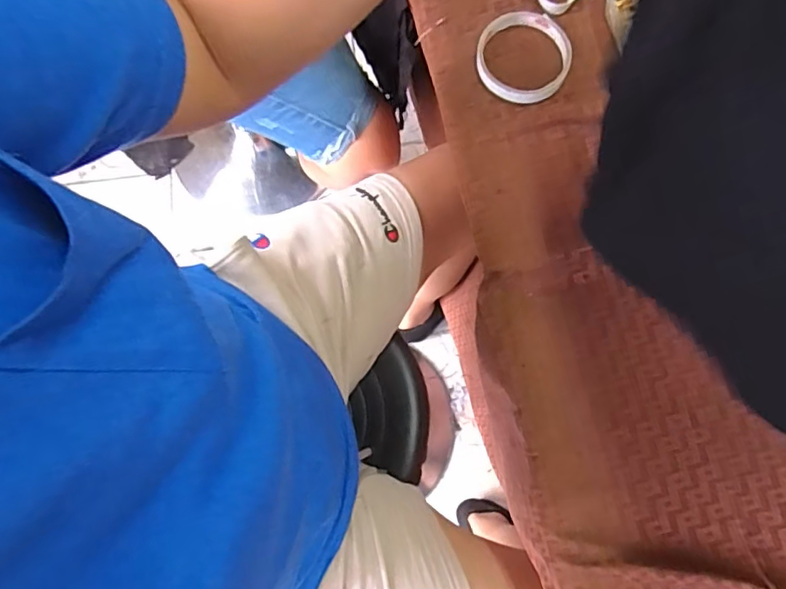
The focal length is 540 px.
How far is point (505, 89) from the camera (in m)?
0.484
